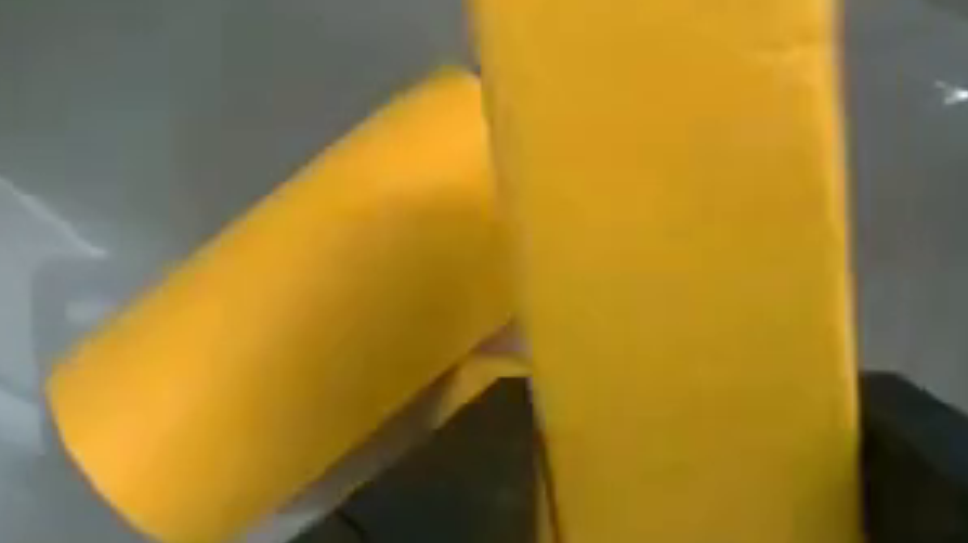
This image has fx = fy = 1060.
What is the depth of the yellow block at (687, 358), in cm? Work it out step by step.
Physical size ≈ 2.7 cm
Edges: (533, 376), (850, 341)
Size in the image = sqrt((850 - 533)^2 + (376 - 341)^2) = 319 px
Distance from the camera = focal length * physical size / size in the image = 1060 * 2.7 / 319 = 9.0 cm
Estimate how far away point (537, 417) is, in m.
0.094
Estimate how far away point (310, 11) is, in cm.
14.6
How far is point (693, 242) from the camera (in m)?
0.088
